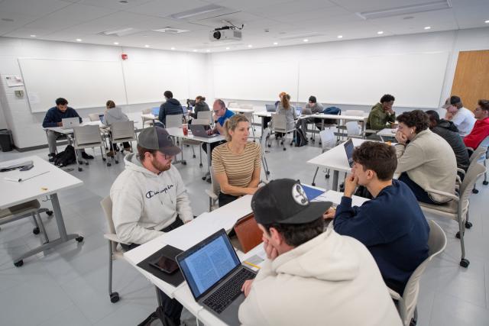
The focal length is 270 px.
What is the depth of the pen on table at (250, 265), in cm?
141.2
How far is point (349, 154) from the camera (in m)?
3.20
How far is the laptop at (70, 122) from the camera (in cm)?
575.0
